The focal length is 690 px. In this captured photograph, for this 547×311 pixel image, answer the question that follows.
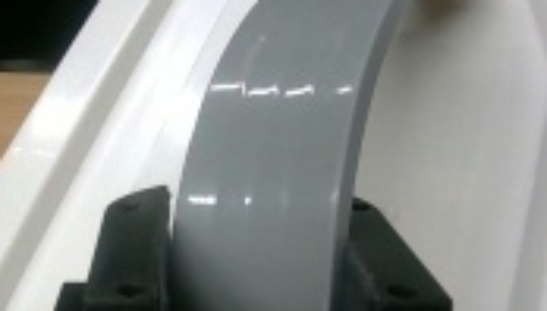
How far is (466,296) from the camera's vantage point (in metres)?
0.113

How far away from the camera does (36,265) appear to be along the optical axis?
0.447 feet

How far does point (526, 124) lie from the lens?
13.9 centimetres

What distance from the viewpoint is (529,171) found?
13.0 cm

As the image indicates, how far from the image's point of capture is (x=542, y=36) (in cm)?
15.7

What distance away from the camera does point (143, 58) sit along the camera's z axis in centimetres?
17.6
